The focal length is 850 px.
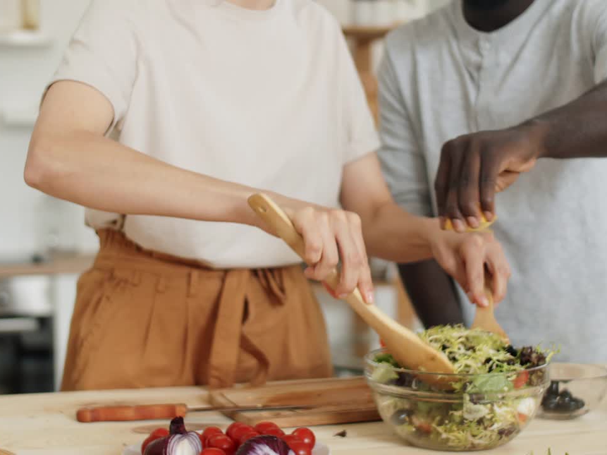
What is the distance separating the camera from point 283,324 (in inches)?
54.1

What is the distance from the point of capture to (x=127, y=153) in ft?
3.41

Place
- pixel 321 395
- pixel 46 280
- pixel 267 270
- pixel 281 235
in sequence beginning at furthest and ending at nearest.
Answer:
pixel 46 280 > pixel 267 270 > pixel 321 395 > pixel 281 235

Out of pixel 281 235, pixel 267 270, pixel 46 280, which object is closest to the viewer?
pixel 281 235

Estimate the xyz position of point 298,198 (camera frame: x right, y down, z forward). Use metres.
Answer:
(-0.01, -0.05, 1.38)

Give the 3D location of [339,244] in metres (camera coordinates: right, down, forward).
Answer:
(0.04, 0.02, 0.95)

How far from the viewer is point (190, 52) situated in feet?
4.33

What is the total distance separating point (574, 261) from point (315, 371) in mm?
511

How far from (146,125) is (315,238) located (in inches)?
18.9

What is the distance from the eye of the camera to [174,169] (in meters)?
1.03

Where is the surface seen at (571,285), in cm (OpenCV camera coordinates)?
(48, 11, 153)

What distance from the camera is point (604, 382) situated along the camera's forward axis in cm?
109

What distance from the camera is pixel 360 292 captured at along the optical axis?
98 cm

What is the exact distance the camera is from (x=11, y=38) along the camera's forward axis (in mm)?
3401

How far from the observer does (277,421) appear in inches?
40.5

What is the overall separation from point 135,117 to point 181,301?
290mm

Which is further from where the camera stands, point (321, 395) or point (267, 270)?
point (267, 270)

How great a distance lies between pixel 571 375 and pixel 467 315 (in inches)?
19.9

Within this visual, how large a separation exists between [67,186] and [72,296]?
2.15 meters

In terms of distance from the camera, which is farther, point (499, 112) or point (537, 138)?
point (499, 112)

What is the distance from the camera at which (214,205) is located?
3.35 feet

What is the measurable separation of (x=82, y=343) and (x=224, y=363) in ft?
0.79

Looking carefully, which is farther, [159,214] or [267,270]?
[267,270]
